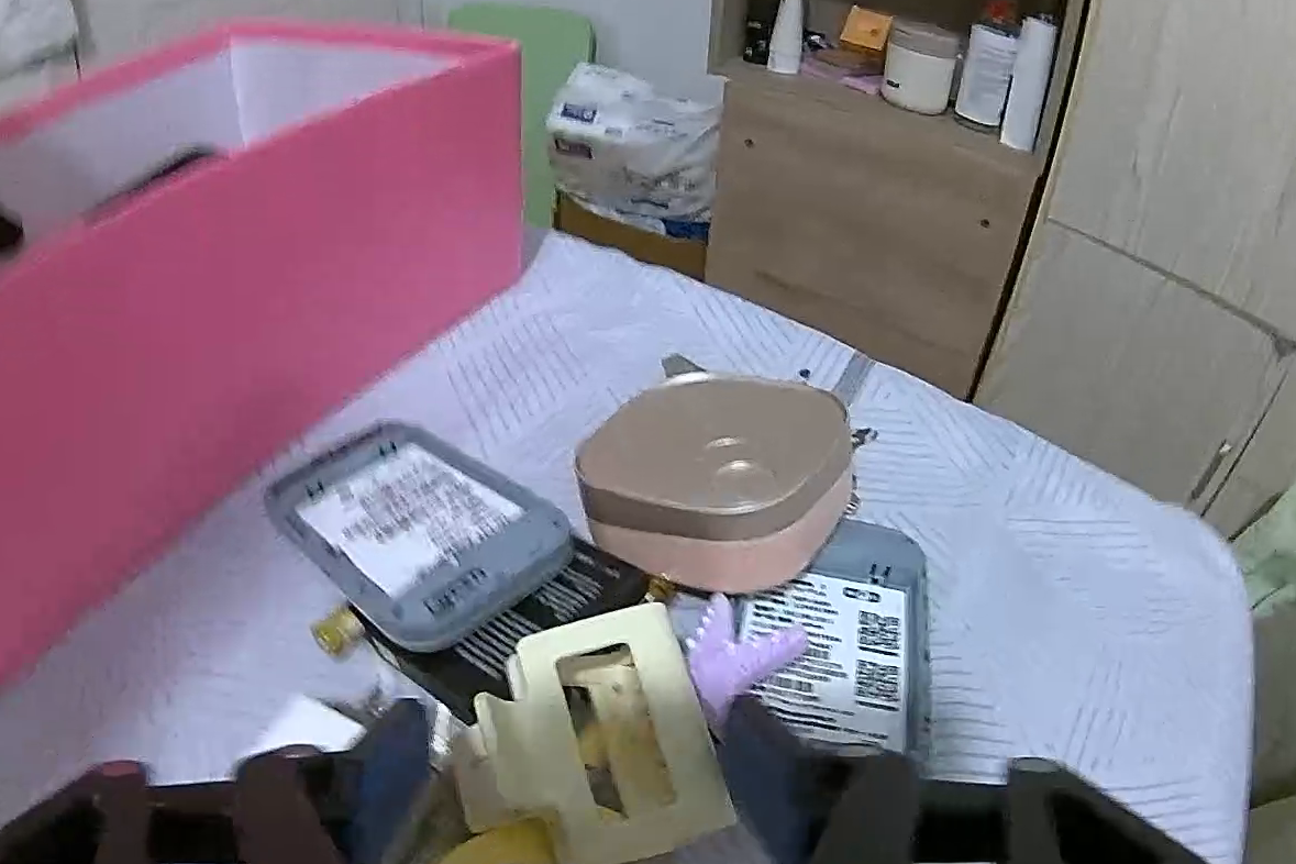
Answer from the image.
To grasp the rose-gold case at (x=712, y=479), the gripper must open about 0.079 metres.
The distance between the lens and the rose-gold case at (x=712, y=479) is 0.216 metres.
